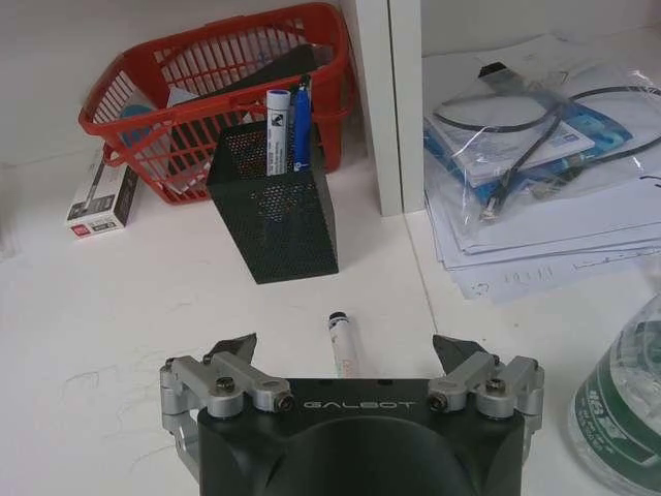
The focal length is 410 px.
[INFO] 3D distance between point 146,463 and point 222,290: 13.7 centimetres
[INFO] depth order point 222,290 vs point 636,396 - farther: Point 222,290
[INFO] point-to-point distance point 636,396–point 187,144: 35.4 centimetres
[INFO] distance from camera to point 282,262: 32.3 centimetres
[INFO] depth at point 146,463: 26.4 centimetres
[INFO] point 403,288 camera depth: 31.4 centimetres
